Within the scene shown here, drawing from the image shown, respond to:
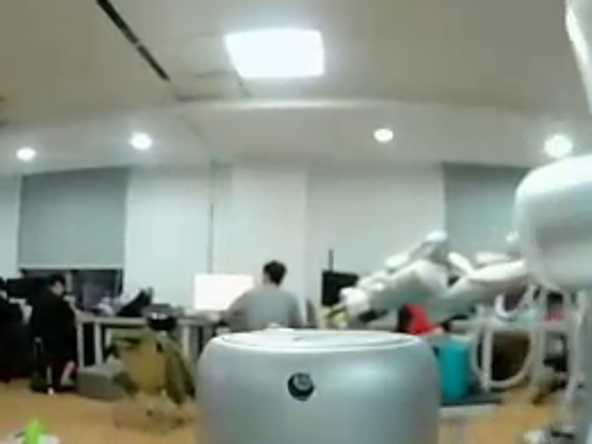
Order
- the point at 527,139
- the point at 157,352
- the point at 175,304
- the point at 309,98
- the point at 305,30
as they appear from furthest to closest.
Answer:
the point at 175,304 → the point at 527,139 → the point at 309,98 → the point at 157,352 → the point at 305,30

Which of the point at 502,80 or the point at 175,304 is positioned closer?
the point at 502,80

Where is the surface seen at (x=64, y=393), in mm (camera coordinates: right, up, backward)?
(-2327, -1629, -4161)

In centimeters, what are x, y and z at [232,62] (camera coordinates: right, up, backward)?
(-45.4, 113.4, -325.3)

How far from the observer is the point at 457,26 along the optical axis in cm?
266.6

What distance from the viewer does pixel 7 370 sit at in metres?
4.23

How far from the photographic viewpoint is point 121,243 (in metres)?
4.91

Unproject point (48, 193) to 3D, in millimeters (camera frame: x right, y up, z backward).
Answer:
(-2837, 385, -5014)

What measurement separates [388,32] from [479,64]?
0.77m

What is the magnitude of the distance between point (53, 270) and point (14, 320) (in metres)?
0.77

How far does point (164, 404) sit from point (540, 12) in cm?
395.7

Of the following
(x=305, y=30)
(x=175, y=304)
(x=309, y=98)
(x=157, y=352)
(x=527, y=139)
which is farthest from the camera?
(x=175, y=304)

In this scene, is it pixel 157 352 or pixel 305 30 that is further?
pixel 157 352

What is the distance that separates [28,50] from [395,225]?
372.7 centimetres

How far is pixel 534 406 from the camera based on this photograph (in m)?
3.63

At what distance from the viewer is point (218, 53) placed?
311.9 cm

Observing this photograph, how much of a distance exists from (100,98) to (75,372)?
267.4cm

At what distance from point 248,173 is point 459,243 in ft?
7.53

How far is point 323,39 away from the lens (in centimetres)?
293.7

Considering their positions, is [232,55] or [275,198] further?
[275,198]

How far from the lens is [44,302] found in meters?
4.39

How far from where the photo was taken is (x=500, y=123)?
3987 millimetres

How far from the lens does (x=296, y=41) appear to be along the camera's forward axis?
295.7 cm
